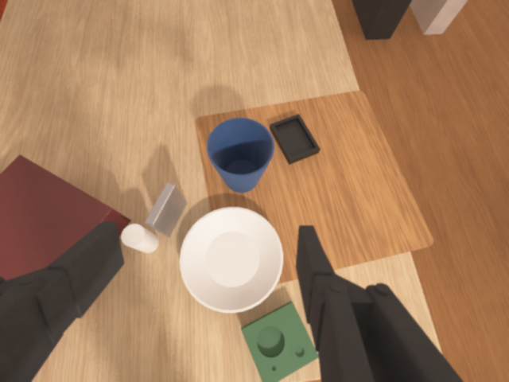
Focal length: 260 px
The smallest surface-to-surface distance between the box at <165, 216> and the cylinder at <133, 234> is 0.8 centimeters.
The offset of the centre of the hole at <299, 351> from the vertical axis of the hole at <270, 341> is 3.7 centimeters.
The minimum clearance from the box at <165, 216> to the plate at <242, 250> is 2.8 centimeters.
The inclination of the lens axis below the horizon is 69 degrees.
